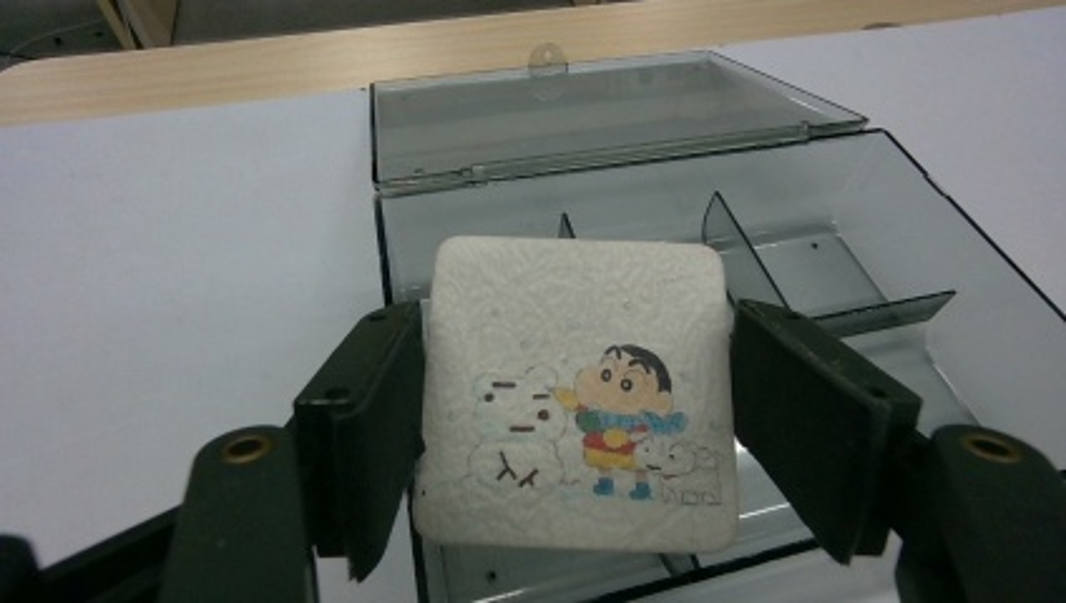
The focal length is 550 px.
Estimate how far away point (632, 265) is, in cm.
9.6
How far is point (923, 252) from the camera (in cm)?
18.7
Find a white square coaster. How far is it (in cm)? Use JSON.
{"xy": [579, 458], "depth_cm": 8.7}
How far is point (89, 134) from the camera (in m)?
0.24
